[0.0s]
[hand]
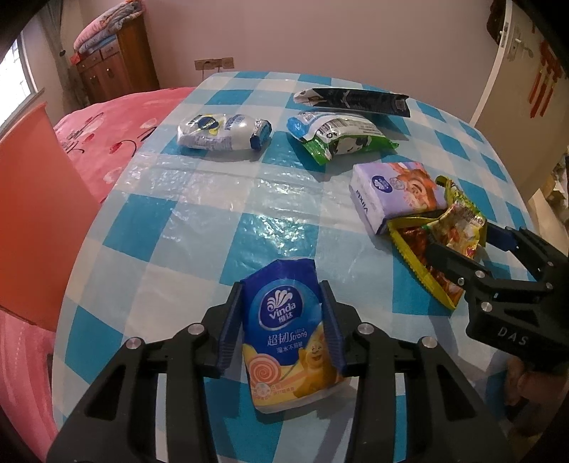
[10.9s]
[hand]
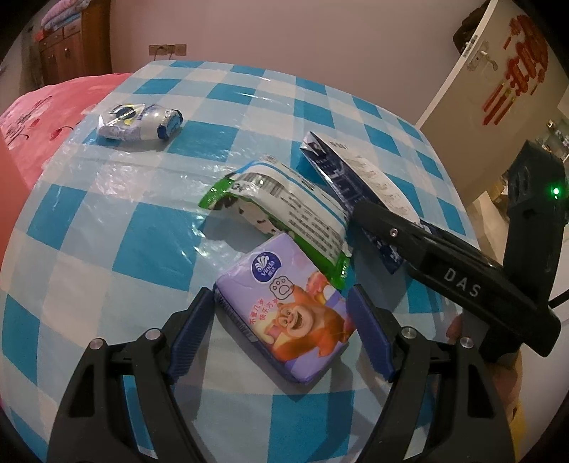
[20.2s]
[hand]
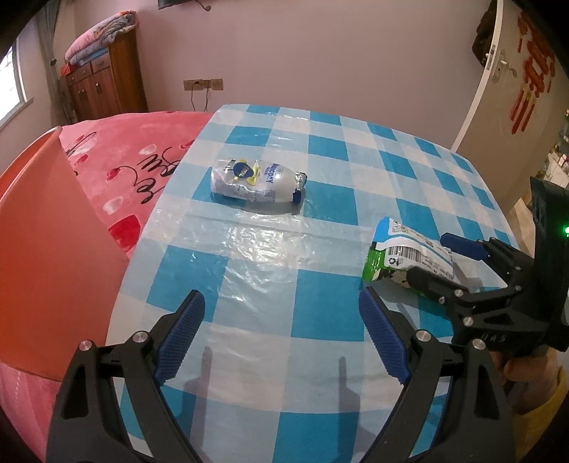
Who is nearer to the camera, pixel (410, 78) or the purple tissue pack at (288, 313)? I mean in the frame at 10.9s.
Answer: In the comparison between pixel (410, 78) and the purple tissue pack at (288, 313), the closer to the camera is the purple tissue pack at (288, 313).
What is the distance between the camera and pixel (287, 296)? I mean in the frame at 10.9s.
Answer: The camera sees pixel (287, 296) at a depth of 109 mm.
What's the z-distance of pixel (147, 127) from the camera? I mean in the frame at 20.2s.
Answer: The range from the camera to pixel (147, 127) is 522 mm.
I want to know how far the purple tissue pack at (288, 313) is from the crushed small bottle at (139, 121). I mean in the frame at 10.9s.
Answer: The distance from the purple tissue pack at (288, 313) to the crushed small bottle at (139, 121) is 202 mm.
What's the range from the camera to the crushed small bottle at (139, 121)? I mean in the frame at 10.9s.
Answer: The estimated depth of the crushed small bottle at (139, 121) from the camera is 151 mm.
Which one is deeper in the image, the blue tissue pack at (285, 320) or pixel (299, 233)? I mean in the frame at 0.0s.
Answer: Between pixel (299, 233) and the blue tissue pack at (285, 320), the more distant from the lens is pixel (299, 233).
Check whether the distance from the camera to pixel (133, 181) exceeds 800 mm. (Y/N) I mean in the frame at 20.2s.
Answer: N
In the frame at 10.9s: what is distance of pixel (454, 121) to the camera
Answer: The distance from the camera to pixel (454, 121) comes out to 756 mm.
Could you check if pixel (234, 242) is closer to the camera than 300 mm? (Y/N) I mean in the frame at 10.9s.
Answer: Y
